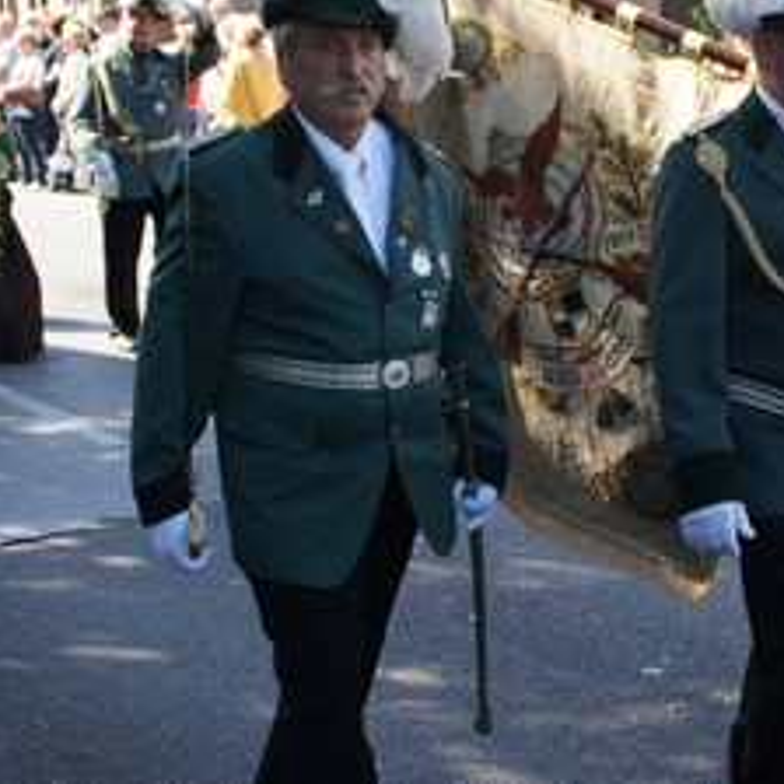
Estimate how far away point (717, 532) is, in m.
3.312
